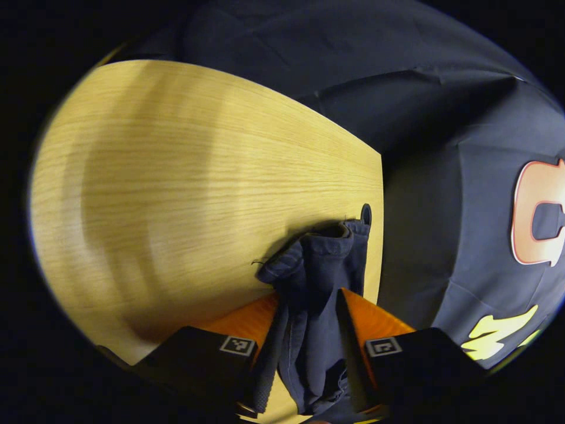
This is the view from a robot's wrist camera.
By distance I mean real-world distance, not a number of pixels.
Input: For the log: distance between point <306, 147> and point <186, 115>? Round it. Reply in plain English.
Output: I'd say 12 cm.
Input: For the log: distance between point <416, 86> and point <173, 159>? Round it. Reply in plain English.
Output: I'd say 51 cm.
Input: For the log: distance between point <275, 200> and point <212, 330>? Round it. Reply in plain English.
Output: I'd say 11 cm.
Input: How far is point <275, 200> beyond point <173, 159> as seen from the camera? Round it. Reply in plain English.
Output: About 6 cm.
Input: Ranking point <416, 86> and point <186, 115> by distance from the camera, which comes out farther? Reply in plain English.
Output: Point <416, 86> is the more distant one.
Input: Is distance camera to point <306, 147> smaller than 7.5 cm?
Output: no
